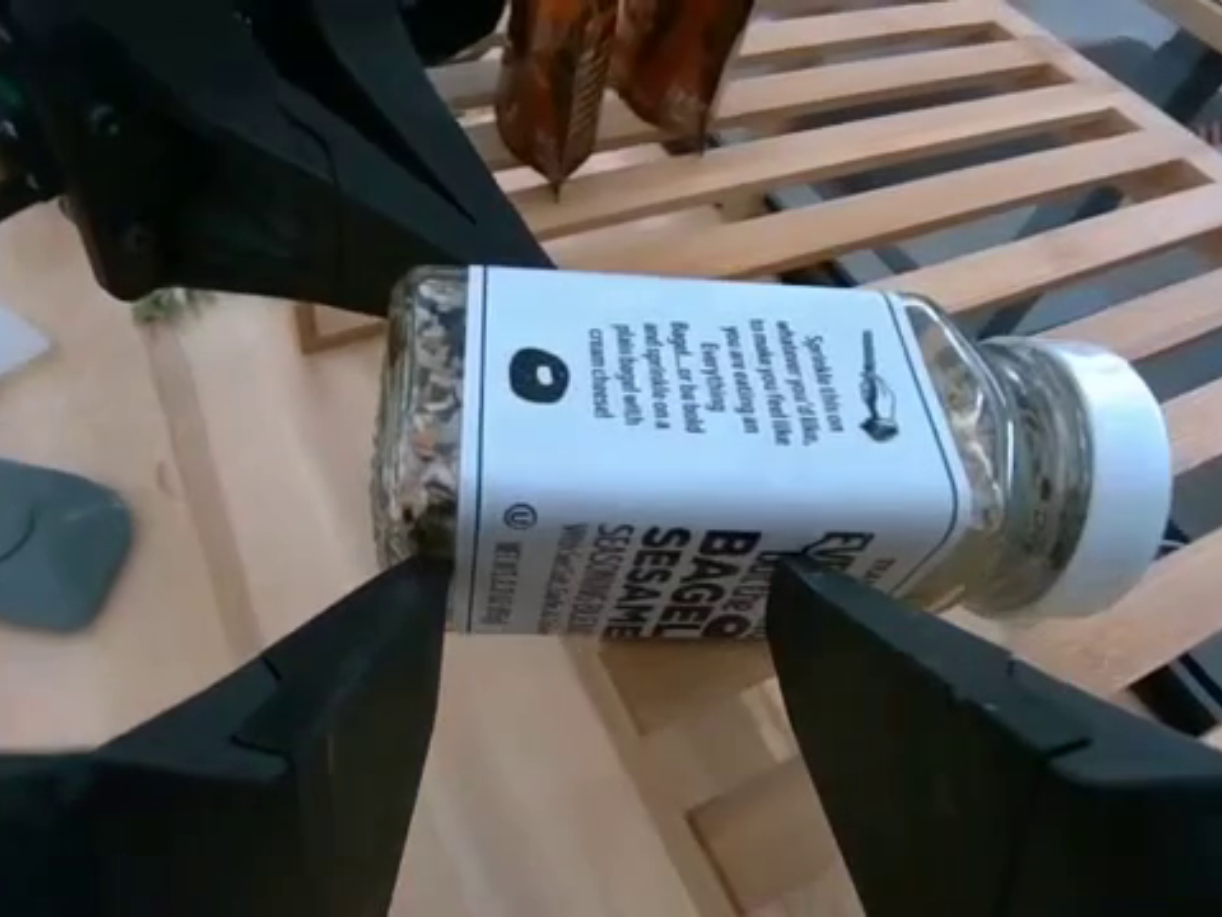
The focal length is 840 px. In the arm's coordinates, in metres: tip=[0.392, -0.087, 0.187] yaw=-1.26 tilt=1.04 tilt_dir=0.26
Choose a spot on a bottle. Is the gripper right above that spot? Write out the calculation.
Bottle: at (653, 431)
Where the gripper would land: (616, 602)
Error right in the image ≈ 0.002 m
Error up in the image ≈ 0.014 m
Image right, in the arm's axes = (cos(yaw), sin(yaw)) = (cos(-1.26), sin(-1.26)) = (0.306, -0.952)
Image up, in the arm's axes = (-sin(yaw), cos(yaw)) = (0.952, 0.306)
Move = error right · image right + error up · image up = 0.002 · (0.306, -0.952) + 0.014 · (0.952, 0.306) = (0.014, 0.002) m
Goal = tip + move = (0.392, -0.087) + (0.014, 0.002) = (0.406, -0.085) m
Length of the move = √(0.014² + 0.002²) = 0.014 m
Lined up (within 0.02 m)? 0.014 < 0.02, so yes
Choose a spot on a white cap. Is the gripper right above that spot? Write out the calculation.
White cap: at (1129, 508)
Where the gripper would land: (616, 602)
Error right in the image ≈ 0.074 m
Error up in the image ≈ 0.015 m
Image right, in the arm's axes = (cos(yaw), sin(yaw)) = (cos(-1.26), sin(-1.26)) = (0.306, -0.952)
Image up, in the arm's axes = (-sin(yaw), cos(yaw)) = (0.952, 0.306)
Move = error right · image right + error up · image up = 0.074 · (0.306, -0.952) + 0.015 · (0.952, 0.306) = (0.037, -0.066) m
Goal = tip + move = (0.392, -0.087) + (0.037, -0.066) = (0.429, -0.153) m
Length of the move = √(0.037² + (-0.066)²) = 0.076 m
Lined up (within 0.02 m)? 0.076 ≥ 0.02, so no
